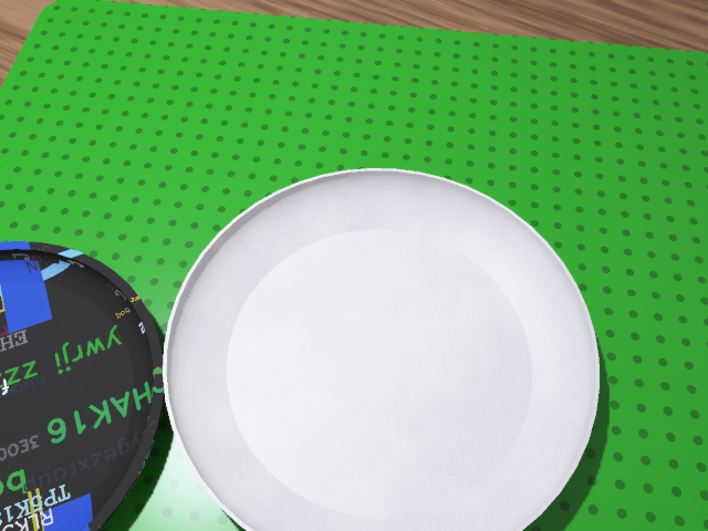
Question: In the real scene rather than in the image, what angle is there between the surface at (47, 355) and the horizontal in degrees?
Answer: 0°.

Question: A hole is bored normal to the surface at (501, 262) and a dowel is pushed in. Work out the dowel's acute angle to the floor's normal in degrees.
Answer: 29°.

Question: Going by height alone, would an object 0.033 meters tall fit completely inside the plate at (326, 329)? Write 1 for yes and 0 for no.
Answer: 0

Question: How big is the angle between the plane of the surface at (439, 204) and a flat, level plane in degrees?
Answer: 40°.

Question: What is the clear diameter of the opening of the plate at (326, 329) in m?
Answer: 0.158 meters.

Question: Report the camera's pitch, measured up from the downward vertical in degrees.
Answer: 30°.

